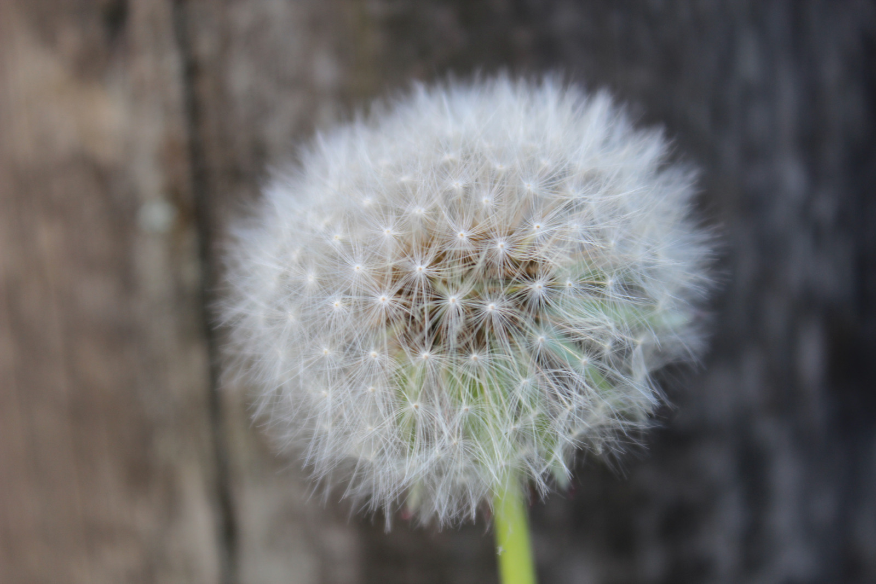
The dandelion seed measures 4.4 cm across.
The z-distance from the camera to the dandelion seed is 5.2 cm.
